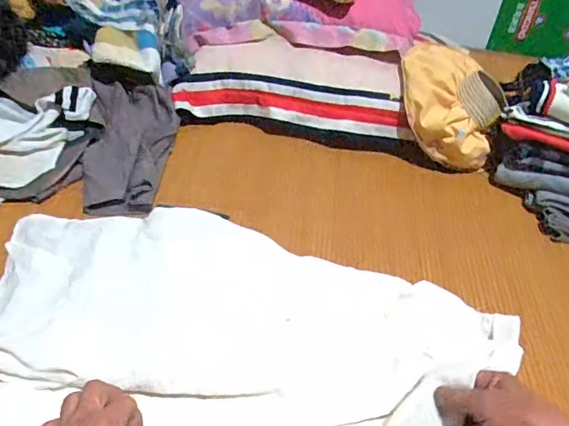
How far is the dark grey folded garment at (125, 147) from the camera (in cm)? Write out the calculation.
Edge pixels: (116, 82), (116, 215)
Physical size ≈ 19.8 cm
Size in pixels = 215 - 82 = 133 px
Focal length ≈ 470 px
Depth = focal length * physical size / size in pixels = 470 * 19.8 / 133 = 70.0 cm
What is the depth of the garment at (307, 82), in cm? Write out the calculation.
Edge pixels: (173, 86), (403, 110)
Physical size ≈ 38.2 cm
Size in pixels = sqrt((403 - 173)^2 + (110 - 86)^2) = 231 px
Depth = focal length * physical size / size in pixels = 470 * 38.2 / 231 = 77.7 cm
